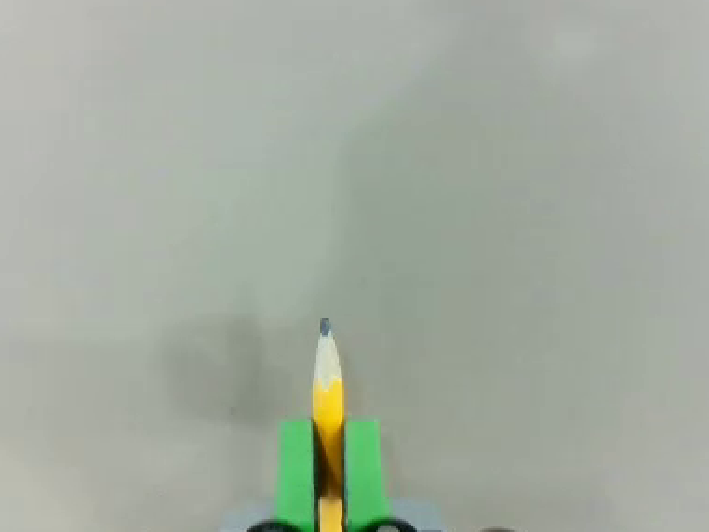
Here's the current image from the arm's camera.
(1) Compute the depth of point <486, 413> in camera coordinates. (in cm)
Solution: 18.6 cm
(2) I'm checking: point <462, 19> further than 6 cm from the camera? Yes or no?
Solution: Yes
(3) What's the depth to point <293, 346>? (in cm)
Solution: 17.7 cm
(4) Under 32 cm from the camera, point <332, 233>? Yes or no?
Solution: Yes
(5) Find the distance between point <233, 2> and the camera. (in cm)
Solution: 14.6 cm
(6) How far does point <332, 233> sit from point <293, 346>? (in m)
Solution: 0.033 m
